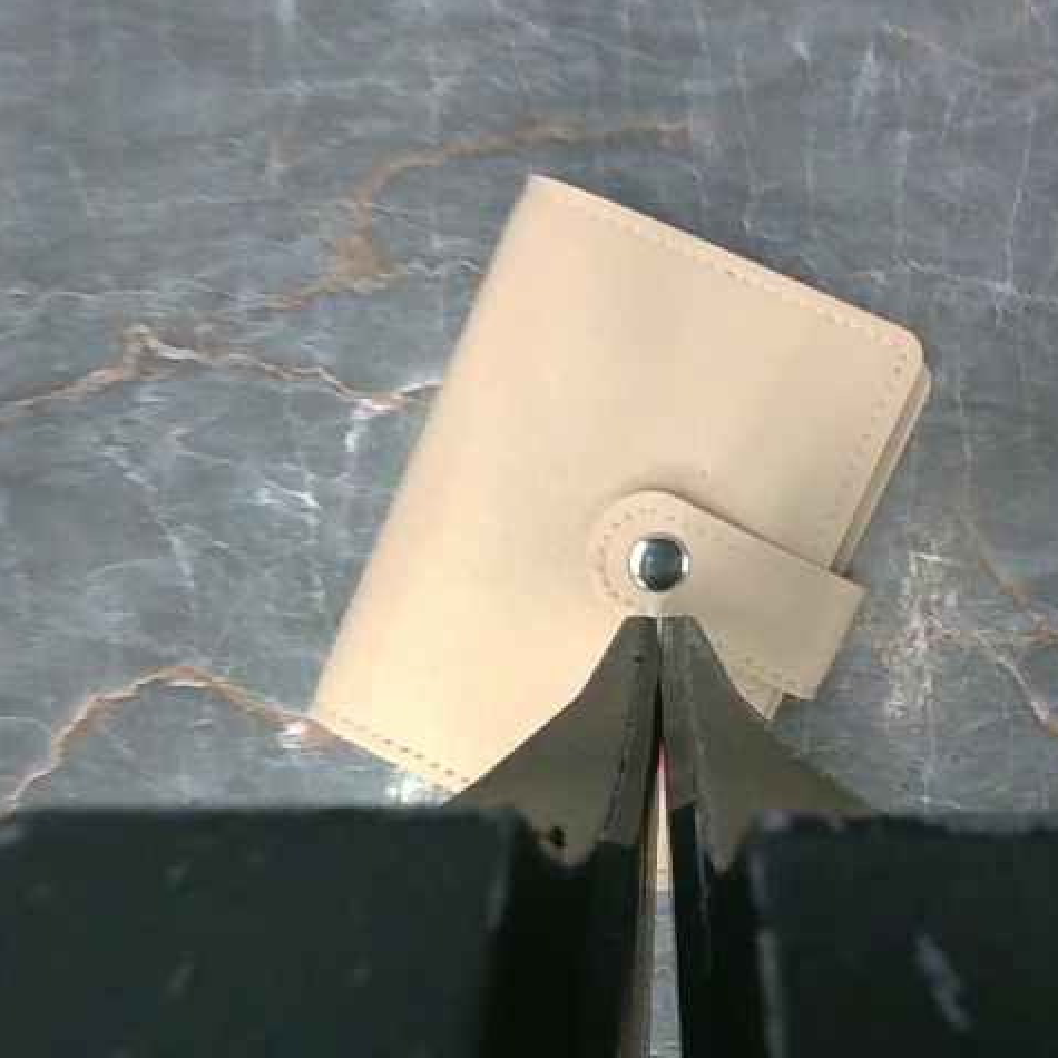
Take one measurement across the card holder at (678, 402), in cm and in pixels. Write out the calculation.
Physical size: about 8.5 cm
Edge pixels: (414, 447), (847, 625)
Size in pixels = sqrt((847 - 414)^2 + (625 - 447)^2) = 468 px
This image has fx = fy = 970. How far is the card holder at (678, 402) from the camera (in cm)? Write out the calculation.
Distance = focal length * physical size / size in pixels = 970 * 8.5 / 468 = 17.6 cm
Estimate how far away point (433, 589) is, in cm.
17.5
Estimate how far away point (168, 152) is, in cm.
18.3
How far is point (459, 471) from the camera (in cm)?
17.4
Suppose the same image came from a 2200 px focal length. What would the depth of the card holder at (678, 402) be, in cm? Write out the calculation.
Distance = focal length * physical size / size in pixels = 2200 * 8.5 / 468 = 40.0 cm
